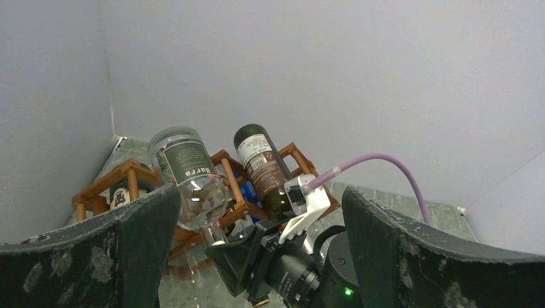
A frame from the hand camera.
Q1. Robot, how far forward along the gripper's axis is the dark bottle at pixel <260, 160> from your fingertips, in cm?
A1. 22.8 centimeters

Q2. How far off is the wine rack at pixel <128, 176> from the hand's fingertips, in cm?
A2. 35.1 centimeters

